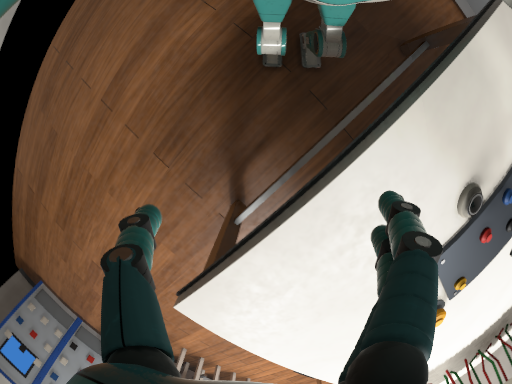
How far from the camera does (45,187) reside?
1450 mm

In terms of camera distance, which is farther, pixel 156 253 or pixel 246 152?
pixel 156 253

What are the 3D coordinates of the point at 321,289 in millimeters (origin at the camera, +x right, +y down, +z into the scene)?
(173, 258, 534)

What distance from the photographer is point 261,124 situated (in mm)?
1154

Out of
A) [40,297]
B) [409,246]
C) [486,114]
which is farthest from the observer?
[40,297]

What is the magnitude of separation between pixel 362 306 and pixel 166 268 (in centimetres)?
148.4

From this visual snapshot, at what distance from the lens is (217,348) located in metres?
2.008

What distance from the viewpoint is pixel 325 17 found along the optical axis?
495 millimetres

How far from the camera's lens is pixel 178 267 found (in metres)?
1.575

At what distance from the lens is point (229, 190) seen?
1308 millimetres

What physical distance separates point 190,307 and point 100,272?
181.9 centimetres

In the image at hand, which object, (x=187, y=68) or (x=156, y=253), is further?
(x=156, y=253)

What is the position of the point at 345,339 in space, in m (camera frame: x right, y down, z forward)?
(0.317, 0.522, 0.625)

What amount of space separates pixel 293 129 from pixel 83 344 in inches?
148.13

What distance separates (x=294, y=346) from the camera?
65.0 centimetres

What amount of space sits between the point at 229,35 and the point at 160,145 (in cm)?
75.0

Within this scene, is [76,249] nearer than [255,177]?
No

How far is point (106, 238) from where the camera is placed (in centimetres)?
155.7

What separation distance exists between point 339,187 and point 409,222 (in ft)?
1.206

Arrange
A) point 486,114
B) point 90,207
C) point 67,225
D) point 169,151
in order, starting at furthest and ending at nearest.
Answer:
point 67,225
point 90,207
point 169,151
point 486,114

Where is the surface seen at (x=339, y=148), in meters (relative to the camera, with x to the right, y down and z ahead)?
(0.464, -0.242, 1.164)

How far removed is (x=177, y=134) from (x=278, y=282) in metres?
1.016

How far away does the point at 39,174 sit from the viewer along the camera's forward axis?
1407mm
